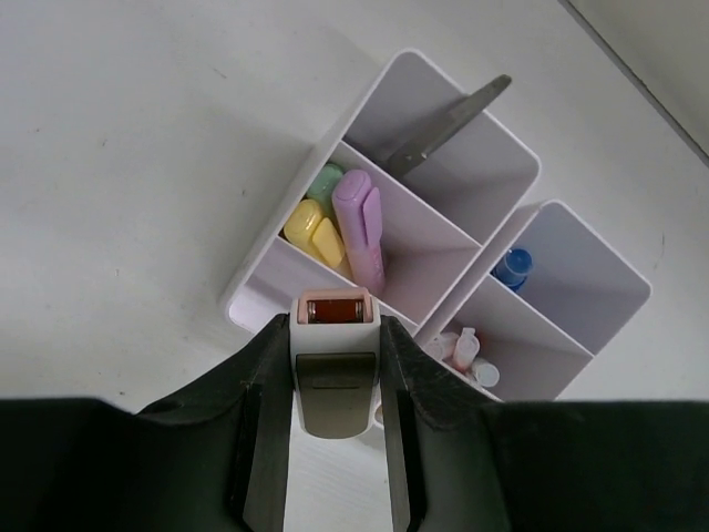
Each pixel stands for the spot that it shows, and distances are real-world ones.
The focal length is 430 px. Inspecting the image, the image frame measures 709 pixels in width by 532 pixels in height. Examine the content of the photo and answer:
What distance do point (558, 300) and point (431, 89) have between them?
174mm

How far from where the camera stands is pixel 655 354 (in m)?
0.446

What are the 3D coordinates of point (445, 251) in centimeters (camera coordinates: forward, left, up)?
(24.9, -5.1, 1.2)

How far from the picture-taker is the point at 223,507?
2.51 inches

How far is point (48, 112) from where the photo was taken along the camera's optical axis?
252mm

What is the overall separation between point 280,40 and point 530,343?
27.4 cm

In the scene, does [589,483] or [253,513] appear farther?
[253,513]

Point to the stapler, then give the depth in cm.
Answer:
(334, 365), 12.9 cm

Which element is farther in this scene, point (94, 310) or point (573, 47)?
point (573, 47)

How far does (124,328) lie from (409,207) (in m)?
0.187

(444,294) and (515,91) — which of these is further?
(515,91)

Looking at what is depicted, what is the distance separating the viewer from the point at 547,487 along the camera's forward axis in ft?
0.098

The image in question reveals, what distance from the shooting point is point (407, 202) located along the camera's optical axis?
0.722 feet

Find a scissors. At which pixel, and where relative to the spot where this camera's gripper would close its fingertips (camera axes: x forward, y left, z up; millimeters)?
(443, 121), offset (66, -49, 91)

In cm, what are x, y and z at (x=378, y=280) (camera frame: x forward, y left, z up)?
(27.7, -1.3, -0.5)

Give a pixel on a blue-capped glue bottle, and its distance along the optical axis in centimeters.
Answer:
[513,267], 22.6 centimeters

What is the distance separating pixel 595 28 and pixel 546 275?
0.314 metres

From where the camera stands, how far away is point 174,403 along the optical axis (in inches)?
2.80

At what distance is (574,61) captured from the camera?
414mm

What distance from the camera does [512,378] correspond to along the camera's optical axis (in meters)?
0.299
